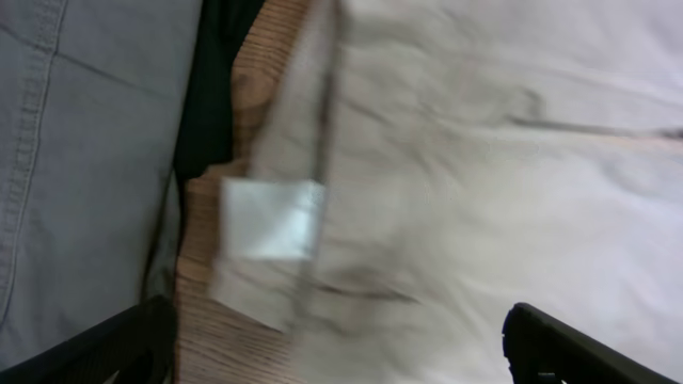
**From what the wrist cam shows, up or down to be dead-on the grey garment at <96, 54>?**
up

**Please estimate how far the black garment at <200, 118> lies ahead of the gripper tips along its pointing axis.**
0.118 m

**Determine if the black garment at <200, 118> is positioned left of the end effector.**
yep

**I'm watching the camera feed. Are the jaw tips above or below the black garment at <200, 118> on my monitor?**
below

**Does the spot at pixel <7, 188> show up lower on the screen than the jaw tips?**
nope

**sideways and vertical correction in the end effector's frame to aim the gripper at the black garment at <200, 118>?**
0.079 m left, 0.025 m up

